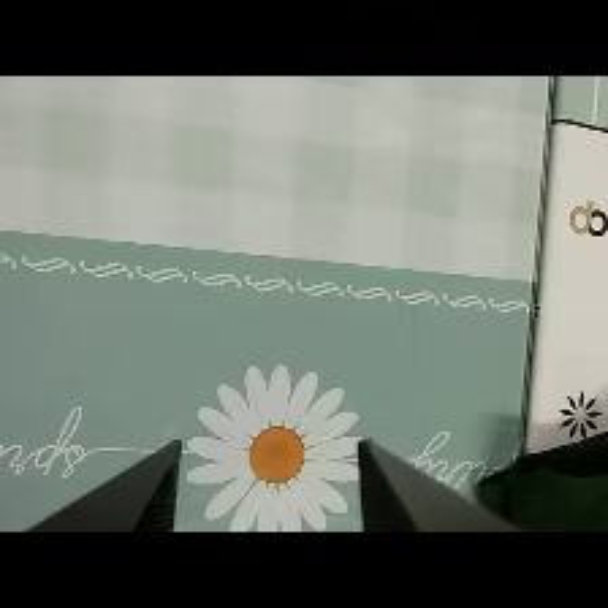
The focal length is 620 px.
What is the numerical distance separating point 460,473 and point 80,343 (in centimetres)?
27.9

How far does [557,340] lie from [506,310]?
4.8 centimetres

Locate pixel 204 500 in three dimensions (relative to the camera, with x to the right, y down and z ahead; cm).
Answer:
(-3.9, 10.6, 41.0)

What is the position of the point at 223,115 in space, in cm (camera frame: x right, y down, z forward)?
(-2.6, -14.8, 41.1)

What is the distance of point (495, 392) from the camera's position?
45.3 cm

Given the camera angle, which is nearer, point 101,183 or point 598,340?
point 101,183

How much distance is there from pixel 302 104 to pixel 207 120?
0.217 feet

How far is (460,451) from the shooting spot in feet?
1.468

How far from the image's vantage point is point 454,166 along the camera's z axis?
1.460 ft

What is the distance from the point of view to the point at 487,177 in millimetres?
450

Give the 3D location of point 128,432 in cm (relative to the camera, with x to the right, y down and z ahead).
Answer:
(-8.7, 6.0, 40.1)

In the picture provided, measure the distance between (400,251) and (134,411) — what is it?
0.698 feet

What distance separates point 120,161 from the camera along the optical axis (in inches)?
15.72

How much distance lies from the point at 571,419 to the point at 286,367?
0.733ft

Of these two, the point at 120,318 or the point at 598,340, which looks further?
the point at 598,340

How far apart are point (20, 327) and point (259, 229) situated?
165 mm

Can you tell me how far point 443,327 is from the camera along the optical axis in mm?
445

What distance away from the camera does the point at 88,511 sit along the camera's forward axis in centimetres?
13.8

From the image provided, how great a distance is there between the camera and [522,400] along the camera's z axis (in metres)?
0.458

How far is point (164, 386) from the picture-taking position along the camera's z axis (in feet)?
1.330
